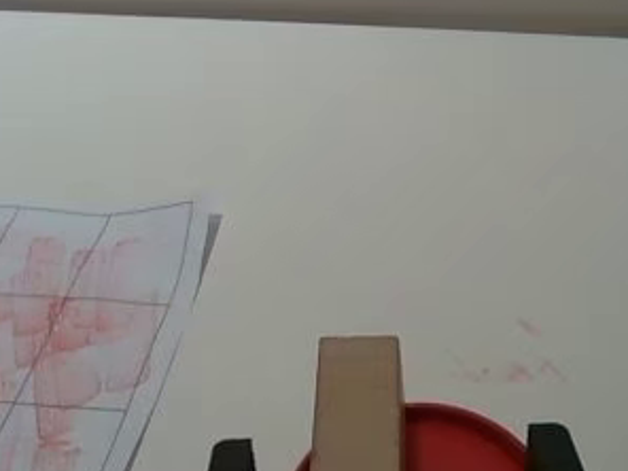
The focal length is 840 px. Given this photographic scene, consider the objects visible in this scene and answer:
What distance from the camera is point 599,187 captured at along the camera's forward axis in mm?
281

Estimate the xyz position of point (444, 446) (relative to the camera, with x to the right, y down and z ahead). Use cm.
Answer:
(3.2, 5.2, 20.3)

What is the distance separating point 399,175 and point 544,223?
0.174ft

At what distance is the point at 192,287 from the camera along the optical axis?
26.3 cm

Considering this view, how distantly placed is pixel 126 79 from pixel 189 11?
0.06m

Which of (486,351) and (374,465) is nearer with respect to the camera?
(374,465)

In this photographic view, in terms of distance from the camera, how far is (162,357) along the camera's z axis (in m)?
0.24

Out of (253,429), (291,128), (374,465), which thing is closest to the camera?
(374,465)

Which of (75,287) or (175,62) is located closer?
(75,287)

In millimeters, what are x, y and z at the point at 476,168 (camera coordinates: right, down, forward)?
(58, -24, 292)

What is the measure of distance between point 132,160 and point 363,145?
84mm

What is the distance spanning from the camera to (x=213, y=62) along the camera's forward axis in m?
0.35

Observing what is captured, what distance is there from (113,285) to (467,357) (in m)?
0.11

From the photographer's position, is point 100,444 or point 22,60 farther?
point 22,60

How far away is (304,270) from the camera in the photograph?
26.5 cm

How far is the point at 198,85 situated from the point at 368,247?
0.11m

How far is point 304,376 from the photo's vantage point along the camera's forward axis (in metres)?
0.24

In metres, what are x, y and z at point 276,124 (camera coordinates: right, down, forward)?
(-0.014, -0.042, 0.317)

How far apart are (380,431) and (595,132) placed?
0.566 feet

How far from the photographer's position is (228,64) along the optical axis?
34.6cm

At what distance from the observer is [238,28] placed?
1.201 feet

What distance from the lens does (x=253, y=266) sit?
10.52 inches

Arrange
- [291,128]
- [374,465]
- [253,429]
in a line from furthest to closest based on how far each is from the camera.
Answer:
[291,128]
[253,429]
[374,465]
